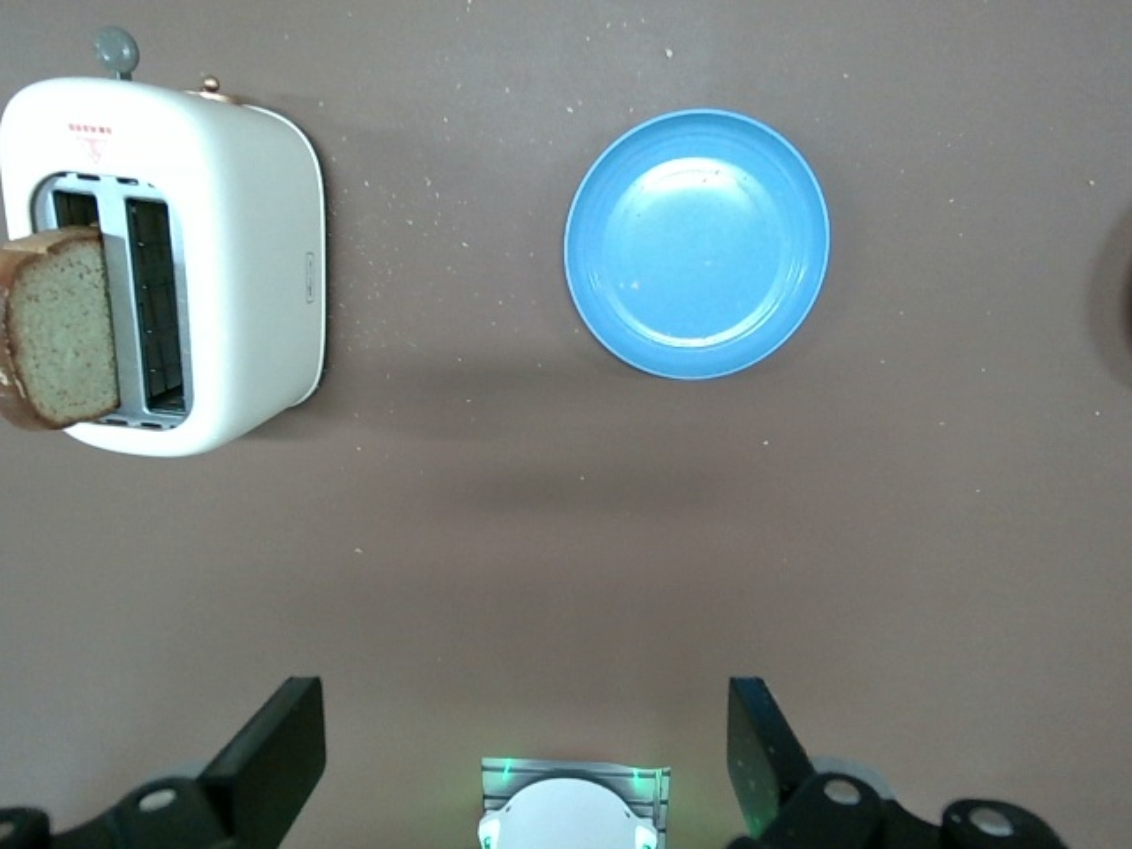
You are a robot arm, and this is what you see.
Which side of the image has the toaster in it, right or left? Answer: left
If this photo were rotated a quarter turn anticlockwise, which part would the toaster end up in, top or bottom? Answer: bottom
